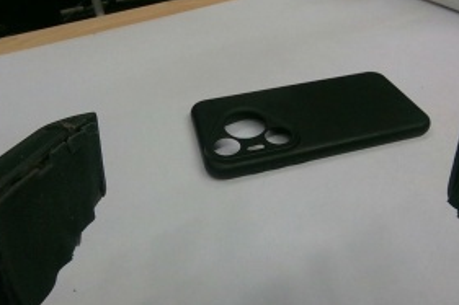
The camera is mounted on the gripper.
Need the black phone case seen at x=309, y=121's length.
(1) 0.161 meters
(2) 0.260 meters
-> 1
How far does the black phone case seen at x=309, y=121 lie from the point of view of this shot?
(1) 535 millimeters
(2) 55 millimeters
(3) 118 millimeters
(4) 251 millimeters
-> 4
